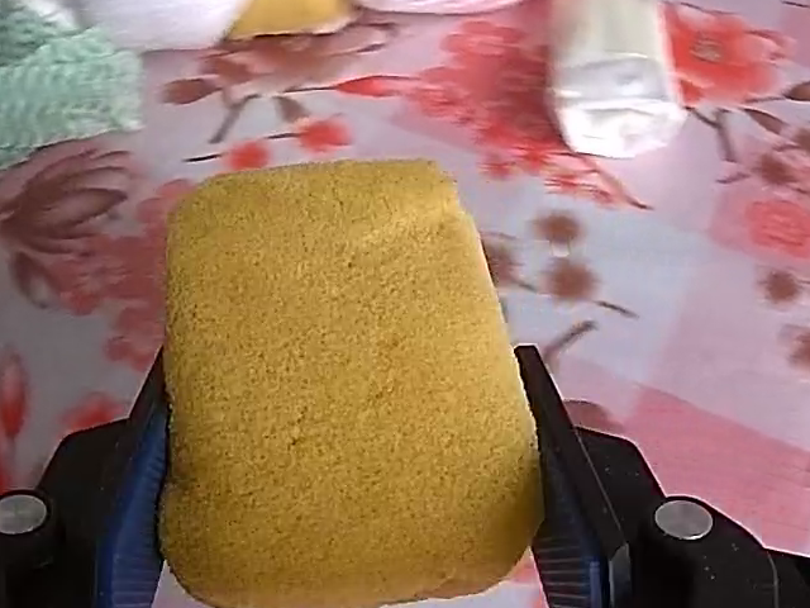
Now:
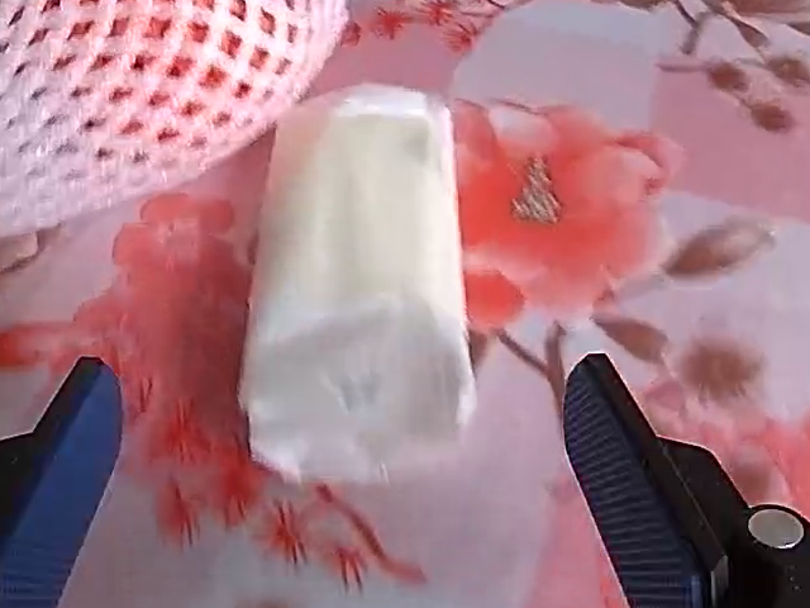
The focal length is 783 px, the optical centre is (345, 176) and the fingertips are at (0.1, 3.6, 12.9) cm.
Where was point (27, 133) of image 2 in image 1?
out of view
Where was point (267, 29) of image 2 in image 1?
out of view
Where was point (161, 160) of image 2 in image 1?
out of view
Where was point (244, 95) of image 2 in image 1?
out of view
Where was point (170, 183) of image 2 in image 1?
[489, 5]
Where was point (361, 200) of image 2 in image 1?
[618, 14]
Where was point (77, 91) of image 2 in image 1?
out of view
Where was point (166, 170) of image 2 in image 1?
out of view
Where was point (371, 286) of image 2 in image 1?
[629, 49]
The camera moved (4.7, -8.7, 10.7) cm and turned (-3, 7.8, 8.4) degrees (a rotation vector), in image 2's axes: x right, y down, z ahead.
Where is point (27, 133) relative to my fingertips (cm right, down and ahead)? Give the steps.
Same point in image 1: out of view, so can't triangulate
Depth ~ 15.5 cm
Right of the camera ~ -6.7 cm
Down from the camera ~ -0.9 cm
From the fingertips = (right, down, depth) - fingertips = (-6.7, -0.9, 15.5) - (0.1, 3.6, 12.9) = (-6.8, -4.5, 2.6) cm
Between the fingers? no
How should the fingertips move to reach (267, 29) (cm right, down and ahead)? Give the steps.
Same point in image 1: out of view, so can't triangulate
Depth ~ 17.6 cm
Right of the camera = (x - centre x) * depth / focal length = (267 - 345) * 17.6 / 783 = -1.8 cm
Down from the camera = (y - centre y) * depth / focal length = (29 - 176) * 17.6 / 783 = -3.3 cm
From the fingertips = (right, down, depth) - fingertips = (-1.8, -3.3, 17.6) - (0.1, 3.6, 12.9) = (-1.9, -6.9, 4.7) cm
Between the fingers? no
